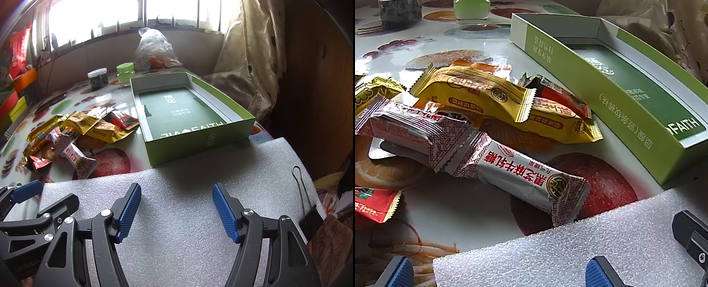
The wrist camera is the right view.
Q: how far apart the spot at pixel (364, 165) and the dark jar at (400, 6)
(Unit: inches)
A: 11.9 inches.
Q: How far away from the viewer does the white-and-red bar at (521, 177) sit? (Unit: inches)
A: 5.3 inches.
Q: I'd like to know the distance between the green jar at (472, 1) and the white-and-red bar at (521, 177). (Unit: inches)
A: 12.4 inches.
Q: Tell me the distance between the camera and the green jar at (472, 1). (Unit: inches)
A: 13.4 inches.
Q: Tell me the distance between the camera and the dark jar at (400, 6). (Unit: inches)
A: 12.9 inches.
